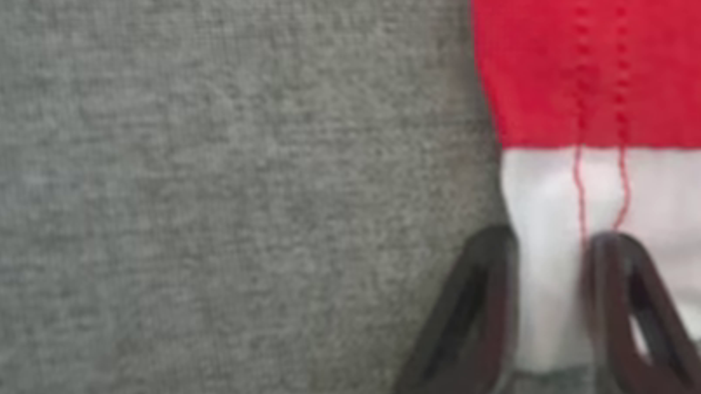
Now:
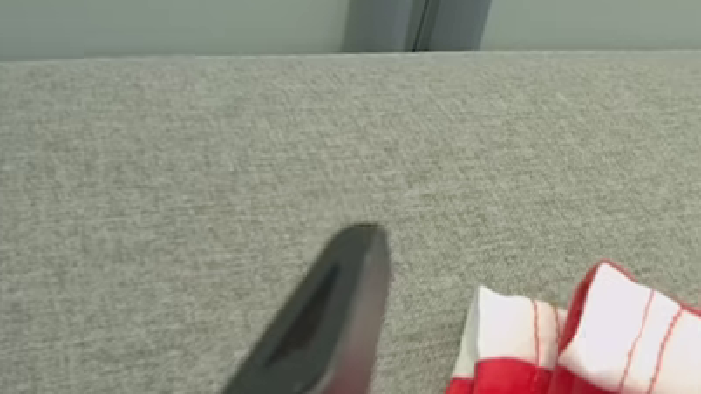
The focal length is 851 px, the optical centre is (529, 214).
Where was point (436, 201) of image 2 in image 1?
out of view
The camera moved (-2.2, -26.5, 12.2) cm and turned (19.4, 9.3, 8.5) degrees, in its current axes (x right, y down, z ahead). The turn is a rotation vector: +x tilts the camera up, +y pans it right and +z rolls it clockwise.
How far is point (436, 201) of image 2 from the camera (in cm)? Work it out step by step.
In image 1: out of view, so can't triangulate
Estimated depth: about 17.7 cm
